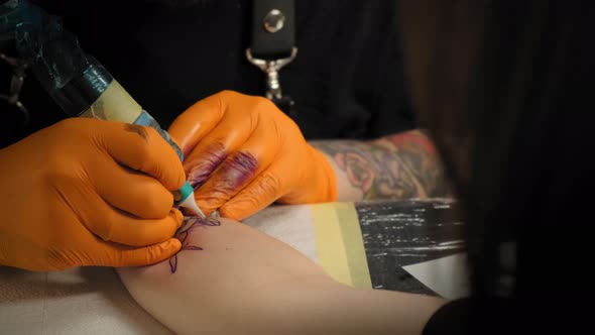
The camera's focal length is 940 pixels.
foreground pick, the tattoo needle at (188, 200) vs the surface at (464, 149): surface at (464, 149)
depth to the surface at (110, 186) (cm): 65
nearer to lens (the surface at (564, 253) / the orange latex glove at (249, 155)): surface at (564, 253)
the surface at (496, 266) z-depth (cm): 48
Euclidean distance the surface at (464, 149) to the tattoo needle at (188, 200) (cm): 28
